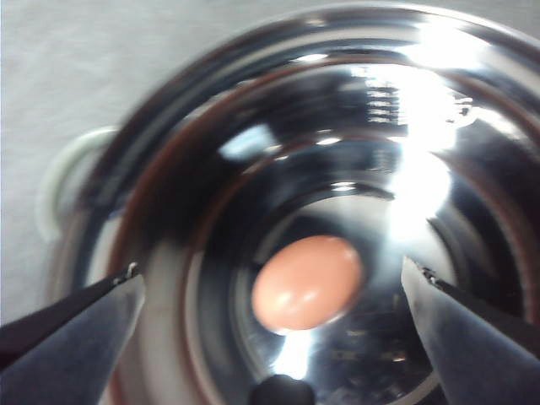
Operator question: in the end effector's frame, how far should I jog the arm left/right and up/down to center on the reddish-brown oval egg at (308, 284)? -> 1.6cm to the right and 3.2cm down
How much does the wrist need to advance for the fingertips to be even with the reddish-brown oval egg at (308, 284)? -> 4.2cm
